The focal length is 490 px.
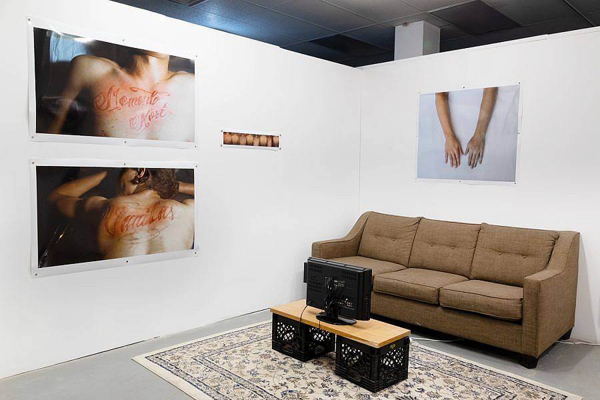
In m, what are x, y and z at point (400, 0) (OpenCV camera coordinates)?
(1.00, -2.00, 4.95)

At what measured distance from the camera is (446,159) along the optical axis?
16.1ft

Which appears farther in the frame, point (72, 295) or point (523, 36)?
point (523, 36)

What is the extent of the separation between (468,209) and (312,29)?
2.88 meters

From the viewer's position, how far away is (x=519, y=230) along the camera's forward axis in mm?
4223

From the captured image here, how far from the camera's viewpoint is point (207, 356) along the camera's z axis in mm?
3516

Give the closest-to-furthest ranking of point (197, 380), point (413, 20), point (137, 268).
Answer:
1. point (197, 380)
2. point (137, 268)
3. point (413, 20)

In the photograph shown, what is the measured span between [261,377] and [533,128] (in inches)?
123

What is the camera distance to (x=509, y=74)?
4.46 meters

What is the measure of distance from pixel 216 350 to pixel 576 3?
477 cm

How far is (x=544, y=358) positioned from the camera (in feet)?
12.0

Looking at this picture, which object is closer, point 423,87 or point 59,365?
point 59,365

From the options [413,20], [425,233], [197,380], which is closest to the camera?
[197,380]

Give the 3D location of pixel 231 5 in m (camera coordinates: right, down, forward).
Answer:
(-0.73, -2.07, 5.27)

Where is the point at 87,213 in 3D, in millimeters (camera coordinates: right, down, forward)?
(-1488, 91, 3467)

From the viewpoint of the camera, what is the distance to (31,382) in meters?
3.09

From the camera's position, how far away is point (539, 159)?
14.1 feet

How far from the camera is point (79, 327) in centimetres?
346

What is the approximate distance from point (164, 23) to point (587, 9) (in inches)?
169

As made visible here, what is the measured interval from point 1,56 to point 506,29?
5.21 m

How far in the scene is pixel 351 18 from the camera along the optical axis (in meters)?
5.53

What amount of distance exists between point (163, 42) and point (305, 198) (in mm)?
2061

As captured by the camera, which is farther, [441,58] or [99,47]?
[441,58]
